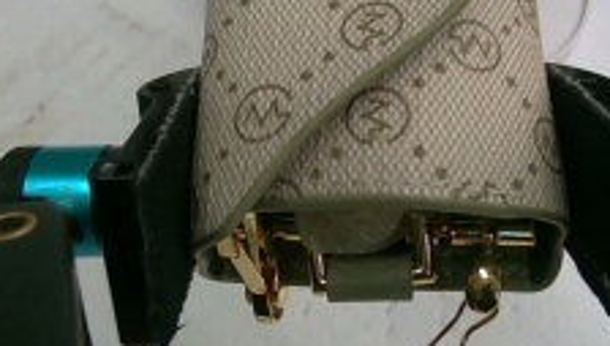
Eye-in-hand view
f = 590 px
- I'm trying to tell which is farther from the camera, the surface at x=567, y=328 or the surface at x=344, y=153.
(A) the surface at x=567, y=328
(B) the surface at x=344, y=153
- (A) the surface at x=567, y=328
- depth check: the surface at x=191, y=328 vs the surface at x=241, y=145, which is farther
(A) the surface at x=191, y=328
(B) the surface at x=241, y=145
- (A) the surface at x=191, y=328
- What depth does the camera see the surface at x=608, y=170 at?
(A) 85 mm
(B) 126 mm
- (A) 85 mm
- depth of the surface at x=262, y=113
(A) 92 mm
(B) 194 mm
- (A) 92 mm
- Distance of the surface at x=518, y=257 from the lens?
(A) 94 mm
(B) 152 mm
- (A) 94 mm
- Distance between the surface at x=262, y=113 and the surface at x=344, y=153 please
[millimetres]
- 14 mm
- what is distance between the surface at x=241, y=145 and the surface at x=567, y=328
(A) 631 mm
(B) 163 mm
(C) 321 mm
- (B) 163 mm
